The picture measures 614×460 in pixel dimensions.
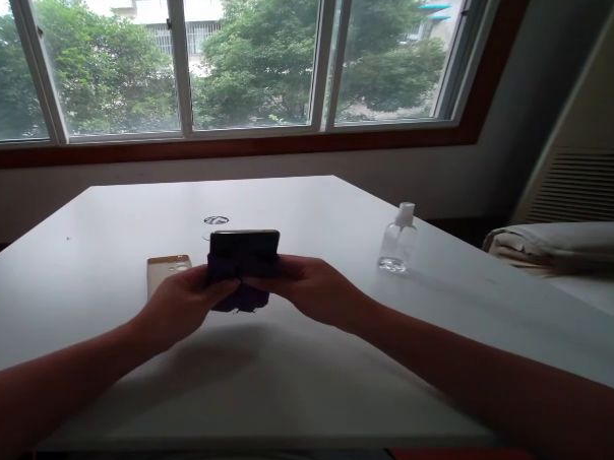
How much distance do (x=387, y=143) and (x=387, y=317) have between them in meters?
1.975

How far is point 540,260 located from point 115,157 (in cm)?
196.3

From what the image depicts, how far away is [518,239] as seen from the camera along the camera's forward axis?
152.0cm

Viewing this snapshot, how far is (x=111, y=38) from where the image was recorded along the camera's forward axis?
5.777 meters

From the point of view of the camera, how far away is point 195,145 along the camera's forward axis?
1.650 meters

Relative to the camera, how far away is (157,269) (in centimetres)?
51.5

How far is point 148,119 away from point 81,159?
18.972 ft

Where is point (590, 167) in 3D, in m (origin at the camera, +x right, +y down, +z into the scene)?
(1.427, -0.470, 2.300)

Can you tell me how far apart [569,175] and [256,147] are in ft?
5.487

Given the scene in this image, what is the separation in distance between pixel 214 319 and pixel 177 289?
10.7 centimetres

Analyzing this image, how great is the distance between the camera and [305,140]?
1842 millimetres

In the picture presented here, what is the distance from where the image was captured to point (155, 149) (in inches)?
62.16

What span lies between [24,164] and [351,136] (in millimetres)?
1917

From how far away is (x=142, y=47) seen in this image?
20.820ft

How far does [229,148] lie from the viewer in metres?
1.722

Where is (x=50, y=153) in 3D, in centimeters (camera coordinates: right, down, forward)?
(-140.2, -56.9, 140.3)

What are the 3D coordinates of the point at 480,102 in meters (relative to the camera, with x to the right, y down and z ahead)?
(0.916, -0.962, 2.144)

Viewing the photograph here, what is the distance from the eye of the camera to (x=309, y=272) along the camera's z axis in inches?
14.41
